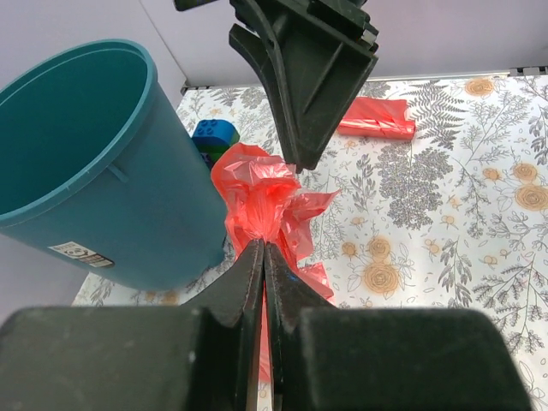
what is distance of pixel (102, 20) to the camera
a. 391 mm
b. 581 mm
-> b.
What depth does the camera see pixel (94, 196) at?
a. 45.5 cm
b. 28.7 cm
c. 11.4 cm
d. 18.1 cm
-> b.
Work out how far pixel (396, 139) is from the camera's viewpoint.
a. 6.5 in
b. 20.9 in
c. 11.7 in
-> b.
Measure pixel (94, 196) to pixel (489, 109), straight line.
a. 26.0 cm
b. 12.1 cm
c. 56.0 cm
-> c.
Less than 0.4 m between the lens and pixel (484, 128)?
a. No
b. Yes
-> a.
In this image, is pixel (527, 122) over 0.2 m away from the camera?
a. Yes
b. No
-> a.
